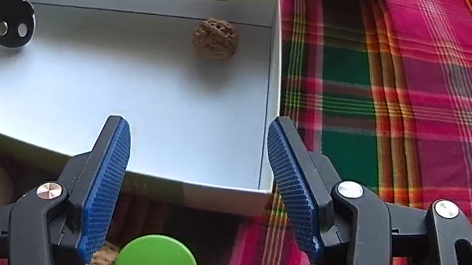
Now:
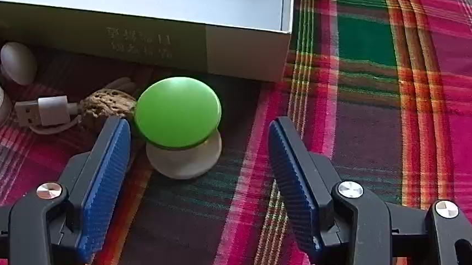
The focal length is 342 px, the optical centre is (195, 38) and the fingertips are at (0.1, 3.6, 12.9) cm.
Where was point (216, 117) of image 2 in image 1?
out of view
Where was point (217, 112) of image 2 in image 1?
out of view
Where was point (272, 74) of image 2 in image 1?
[250, 211]
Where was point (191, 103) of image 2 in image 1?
out of view
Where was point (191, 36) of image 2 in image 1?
[169, 188]
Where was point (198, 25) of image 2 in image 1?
[175, 182]
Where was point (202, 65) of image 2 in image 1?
[179, 201]
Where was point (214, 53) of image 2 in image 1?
[192, 198]
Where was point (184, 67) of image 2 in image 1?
[160, 201]
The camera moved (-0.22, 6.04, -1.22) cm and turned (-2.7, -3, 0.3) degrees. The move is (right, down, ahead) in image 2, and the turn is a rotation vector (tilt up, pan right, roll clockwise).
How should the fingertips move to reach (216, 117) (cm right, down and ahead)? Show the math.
In image 1: out of view, so can't triangulate
Depth ≈ 12.5 cm
Right of the camera = (x - centre x) · depth / focal length = (216 - 195) · 12.5 / 342 = 0.8 cm
Down from the camera = (y - centre y) · depth / focal length = (117 - 38) · 12.5 / 342 = 2.9 cm
From the fingertips = (right, down, depth) - fingertips = (0.8, 2.9, 12.5) - (0.1, 3.6, 12.9) = (0.7, -0.7, -0.4) cm
If I closed now, would that point be between the fingertips? yes
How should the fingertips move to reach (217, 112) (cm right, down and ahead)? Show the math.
In image 1: out of view, so can't triangulate
Depth ≈ 12.7 cm
Right of the camera = (x - centre x) · depth / focal length = (217 - 195) · 12.7 / 342 = 0.8 cm
Down from the camera = (y - centre y) · depth / focal length = (112 - 38) · 12.7 / 342 = 2.7 cm
From the fingertips = (right, down, depth) - fingertips = (0.8, 2.7, 12.7) - (0.1, 3.6, 12.9) = (0.7, -0.9, -0.2) cm
If I closed now, would that point be between the fingertips? yes
